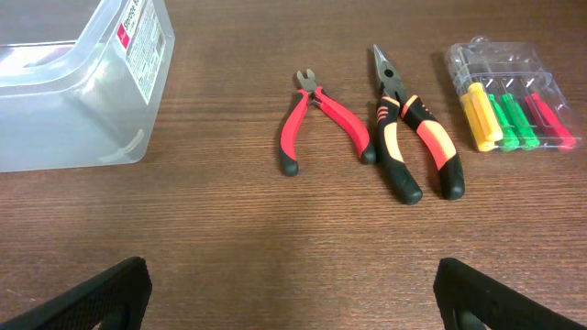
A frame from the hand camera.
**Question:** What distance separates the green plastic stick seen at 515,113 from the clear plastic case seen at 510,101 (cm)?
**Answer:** 1.2

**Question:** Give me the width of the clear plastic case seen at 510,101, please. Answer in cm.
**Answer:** 7.6

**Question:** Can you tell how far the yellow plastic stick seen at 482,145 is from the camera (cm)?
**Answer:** 22.1

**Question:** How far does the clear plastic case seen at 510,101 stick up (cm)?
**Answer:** 2.5

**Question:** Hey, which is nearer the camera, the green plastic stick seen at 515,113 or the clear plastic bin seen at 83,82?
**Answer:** clear plastic bin

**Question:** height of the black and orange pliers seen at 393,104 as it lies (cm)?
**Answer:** 1.7

